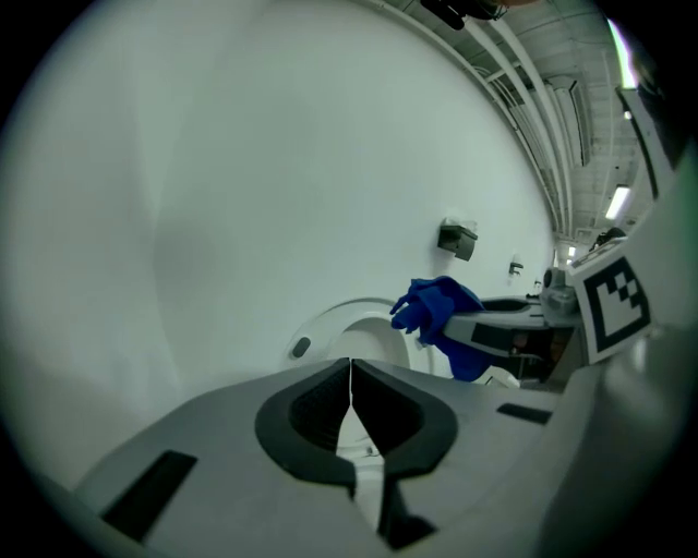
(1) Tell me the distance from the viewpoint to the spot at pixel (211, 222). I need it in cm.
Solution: 36.1 cm
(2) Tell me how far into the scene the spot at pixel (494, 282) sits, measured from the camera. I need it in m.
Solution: 0.972 m
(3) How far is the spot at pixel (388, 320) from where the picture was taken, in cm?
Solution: 32.0 cm
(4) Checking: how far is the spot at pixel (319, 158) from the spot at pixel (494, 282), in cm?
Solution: 132.3 cm
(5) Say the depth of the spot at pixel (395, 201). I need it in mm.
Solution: 557 mm
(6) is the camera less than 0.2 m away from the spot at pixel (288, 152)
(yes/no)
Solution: no
